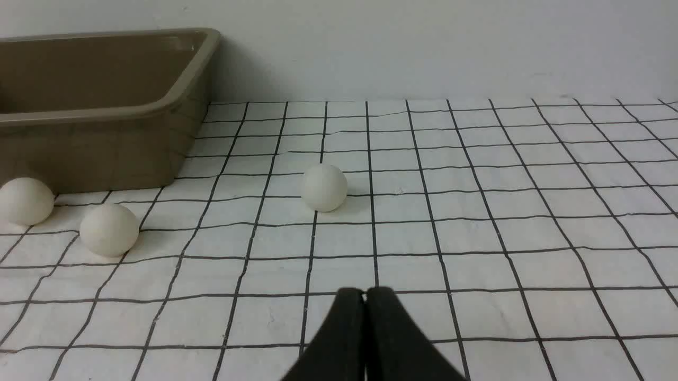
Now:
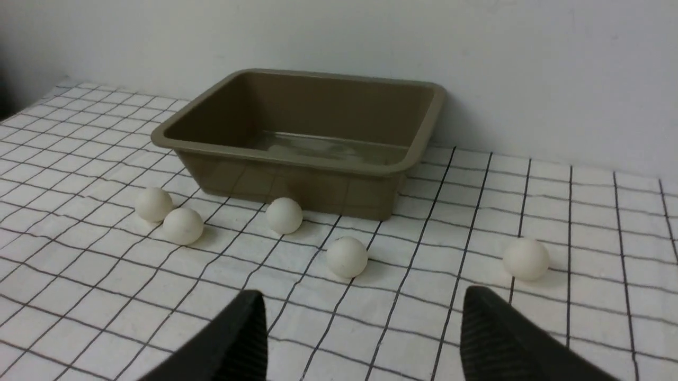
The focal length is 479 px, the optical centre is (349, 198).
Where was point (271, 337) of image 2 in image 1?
[4, 351]
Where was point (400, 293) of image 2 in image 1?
[184, 256]
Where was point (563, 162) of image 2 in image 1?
[359, 99]
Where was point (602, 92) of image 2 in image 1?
[377, 15]
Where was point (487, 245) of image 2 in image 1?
[287, 187]
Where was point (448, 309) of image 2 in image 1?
[244, 260]
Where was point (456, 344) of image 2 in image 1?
[254, 295]
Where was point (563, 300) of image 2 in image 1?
[368, 222]
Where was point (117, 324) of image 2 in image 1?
out of view
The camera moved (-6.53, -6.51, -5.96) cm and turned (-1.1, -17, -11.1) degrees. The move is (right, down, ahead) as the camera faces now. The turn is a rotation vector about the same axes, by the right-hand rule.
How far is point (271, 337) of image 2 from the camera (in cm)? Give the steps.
Match in image 1: (4, 351)
Lens distortion: small
Corrected for the turn = (4, 351) rotated by (1.1, 17, 11.1) degrees = (169, 273)
Disparity in x = 169 - 271 = -102 px
Pixels from centre = 169 - 349 = -180 px
Depth = (focal length * move right - pixels from centre * move ahead) / disparity = (479 * (-6.53) - (-180) * (-5.96)) / (-102) = (-3127.87 - 1072.8) / (-102) = -4200.67 / (-102) = 41.2 cm
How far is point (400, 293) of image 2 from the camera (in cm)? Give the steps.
Match in image 1: (184, 256)
Lens distortion: small
Corrected for the turn = (184, 256) rotated by (1.1, 17, 11.1) degrees = (325, 226)
Disparity in x = 325 - 400 = -75 px
Pixels from centre = 325 - 349 = -24 px
Depth = (focal length * move right - pixels from centre * move ahead) / disparity = (479 * (-6.53) - (-24) * (-5.96)) / (-75) = (-3127.87 - 143.04) / (-75) = -3270.91 / (-75) = 43.6 cm
